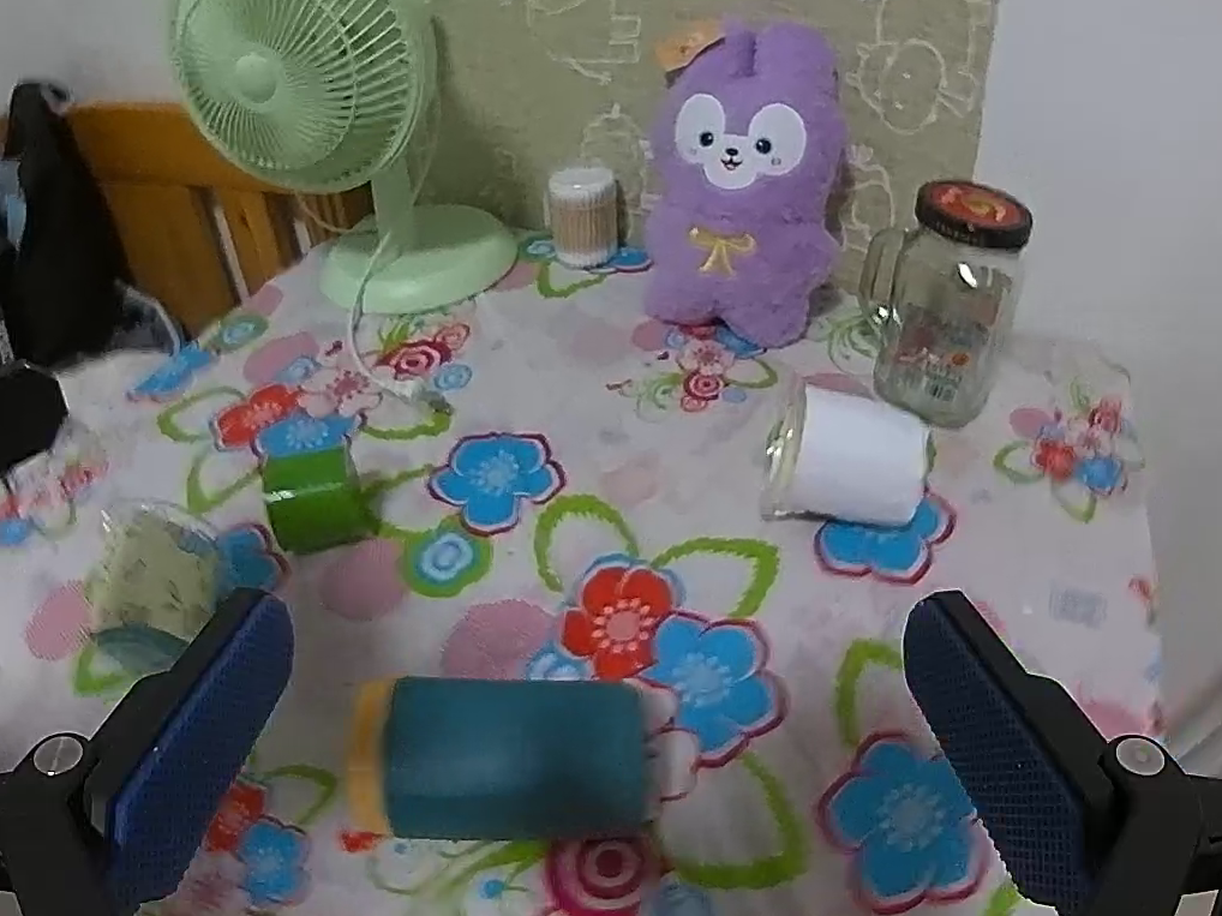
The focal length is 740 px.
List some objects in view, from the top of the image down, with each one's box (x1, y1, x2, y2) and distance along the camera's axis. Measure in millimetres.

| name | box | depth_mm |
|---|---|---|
| purple plush toy | [646, 22, 847, 347] | 464 |
| black bag | [4, 80, 127, 367] | 856 |
| white cylindrical container | [545, 166, 619, 269] | 583 |
| glass mason jar | [858, 180, 1032, 429] | 395 |
| white cylindrical container | [762, 379, 929, 527] | 351 |
| green tape roll | [262, 444, 376, 553] | 361 |
| teal cylinder | [347, 677, 651, 840] | 237 |

